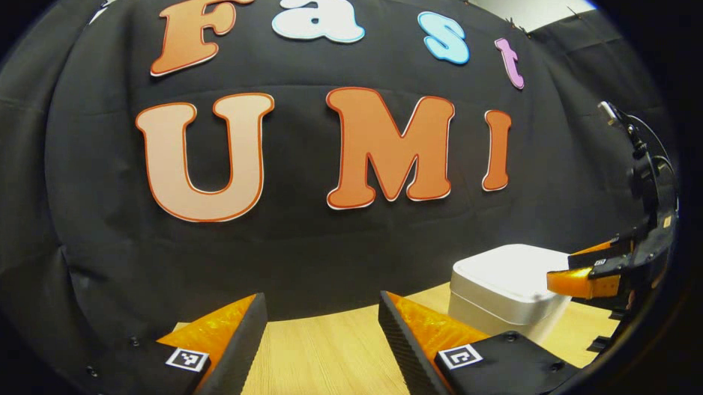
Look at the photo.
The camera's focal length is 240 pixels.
For the log: distance between point (457, 58) and point (429, 28) in cm?
Answer:
12.5 centimeters
For the log: distance between point (318, 170) and point (352, 255) in cm?
Answer:
22.7 centimeters
For the log: distance between point (384, 141) and point (160, 86) in cm?
Answer:
51.1 centimeters
